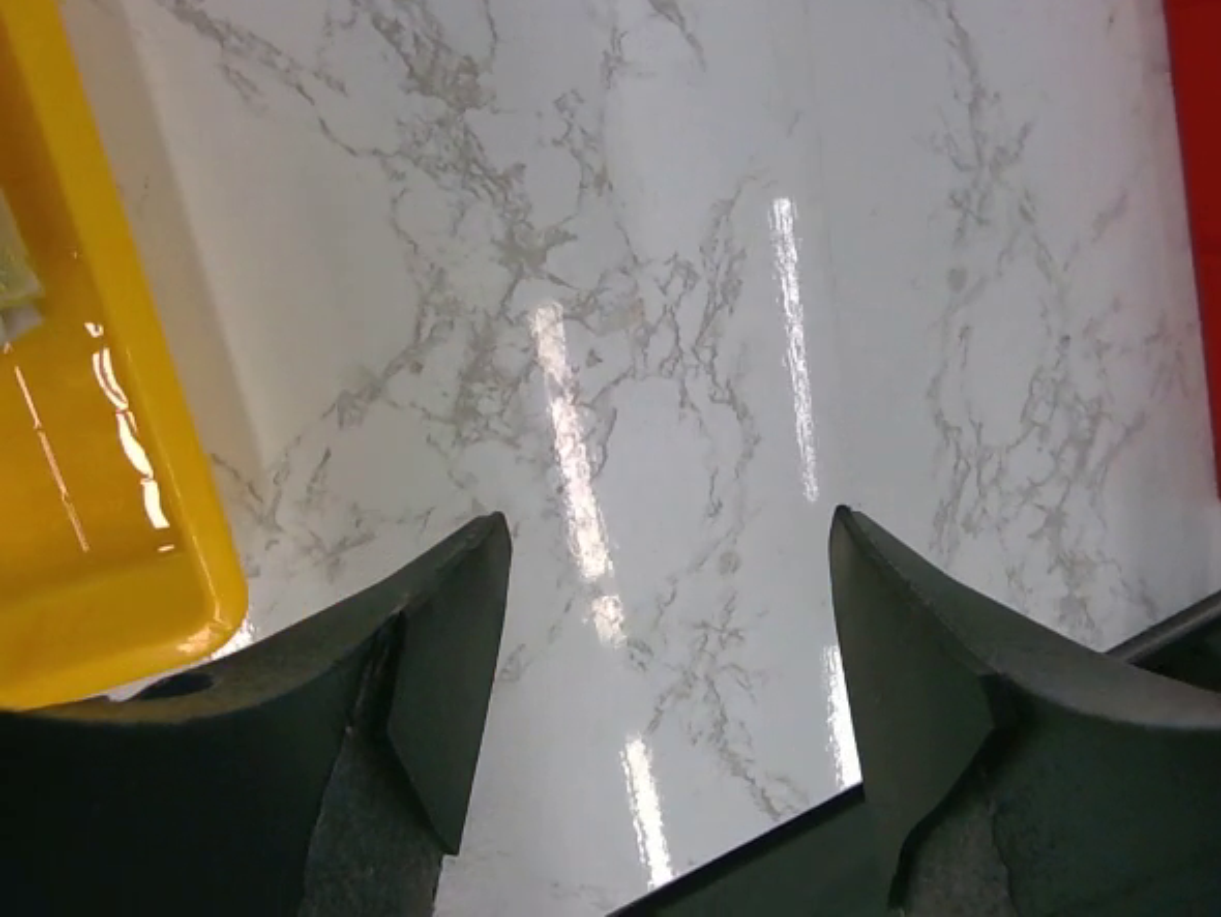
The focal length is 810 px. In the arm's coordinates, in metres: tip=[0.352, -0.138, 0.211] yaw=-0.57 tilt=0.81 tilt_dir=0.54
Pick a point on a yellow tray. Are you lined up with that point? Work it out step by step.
Yellow tray: pixel (121, 580)
Going straight down, the gripper lands at: (459, 392)
Error right in the image ≈ -0.121 m
Error up in the image ≈ -0.057 m
Image right, in the arm's axes = (cos(yaw), sin(yaw)) = (cos(-0.57), sin(-0.57)) = (0.842, -0.540)
Image up, in the arm's axes = (-sin(yaw), cos(yaw)) = (0.540, 0.842)
Move = error right × image right + error up × image up = -0.121 × (0.842, -0.540) + (-0.057) × (0.540, 0.842) = (-0.133, 0.017) m
Goal = tip + move = (0.352, -0.138) + (-0.133, 0.017) = (0.219, -0.121) m
Length of the move = √((-0.133)² + 0.017²) = 0.134 m
Lined up (within 0.02 m)? 0.134 ≥ 0.02, so no
